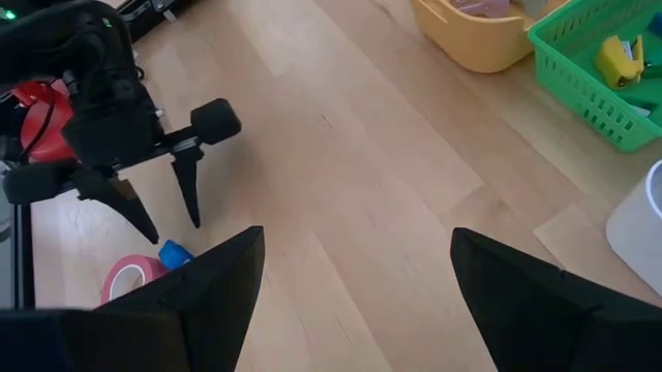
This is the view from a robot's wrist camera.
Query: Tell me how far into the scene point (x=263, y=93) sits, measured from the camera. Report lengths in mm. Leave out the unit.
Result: 388
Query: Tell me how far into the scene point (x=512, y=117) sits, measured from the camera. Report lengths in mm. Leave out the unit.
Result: 282
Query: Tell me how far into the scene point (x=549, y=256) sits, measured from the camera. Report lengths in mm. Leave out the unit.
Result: 236
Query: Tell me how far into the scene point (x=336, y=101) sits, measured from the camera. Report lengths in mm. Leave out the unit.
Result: 348
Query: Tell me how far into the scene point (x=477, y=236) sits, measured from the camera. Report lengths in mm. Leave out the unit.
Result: 97
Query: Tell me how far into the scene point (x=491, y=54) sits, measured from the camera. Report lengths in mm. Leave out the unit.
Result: 272
